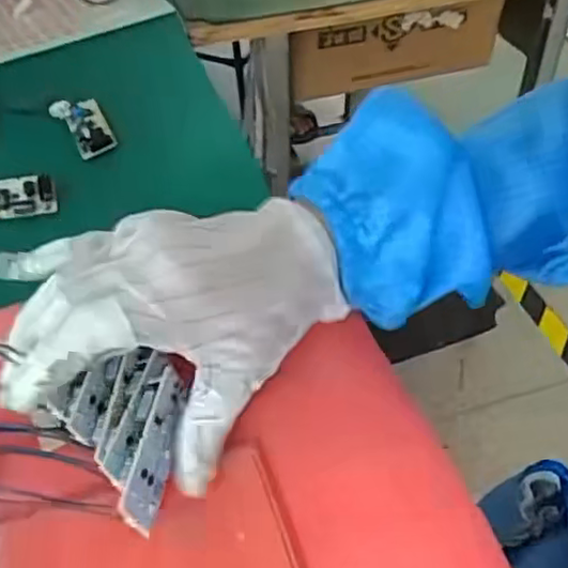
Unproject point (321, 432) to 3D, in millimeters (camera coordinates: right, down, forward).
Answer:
(16, 65, 305)

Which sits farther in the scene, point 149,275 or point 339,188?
point 339,188

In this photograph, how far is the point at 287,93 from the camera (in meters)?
0.813

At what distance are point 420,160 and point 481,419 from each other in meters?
0.926

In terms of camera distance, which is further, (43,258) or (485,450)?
(485,450)

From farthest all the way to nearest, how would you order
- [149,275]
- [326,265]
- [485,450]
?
1. [485,450]
2. [326,265]
3. [149,275]

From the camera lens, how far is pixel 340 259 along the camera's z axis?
31.6cm

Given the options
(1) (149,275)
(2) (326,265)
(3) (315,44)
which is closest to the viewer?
(1) (149,275)

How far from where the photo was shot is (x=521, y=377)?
1.201 meters

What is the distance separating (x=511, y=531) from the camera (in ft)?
1.558

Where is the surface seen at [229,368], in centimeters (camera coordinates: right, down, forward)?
(-2.3, 3.5, 28.8)

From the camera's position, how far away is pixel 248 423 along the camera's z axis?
30.7 centimetres

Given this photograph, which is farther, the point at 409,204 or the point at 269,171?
the point at 269,171

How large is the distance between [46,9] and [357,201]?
0.446 m

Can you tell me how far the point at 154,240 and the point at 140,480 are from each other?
9.6cm

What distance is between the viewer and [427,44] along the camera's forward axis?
836mm

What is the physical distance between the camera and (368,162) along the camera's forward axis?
1.091ft

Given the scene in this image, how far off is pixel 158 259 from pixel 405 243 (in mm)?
116

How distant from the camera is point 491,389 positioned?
3.901 feet

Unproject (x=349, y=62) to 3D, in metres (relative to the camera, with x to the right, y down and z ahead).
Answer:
(0.076, -0.260, 0.818)

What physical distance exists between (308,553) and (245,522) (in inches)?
1.10

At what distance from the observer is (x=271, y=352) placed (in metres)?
0.298

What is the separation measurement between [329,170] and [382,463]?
13.7 cm
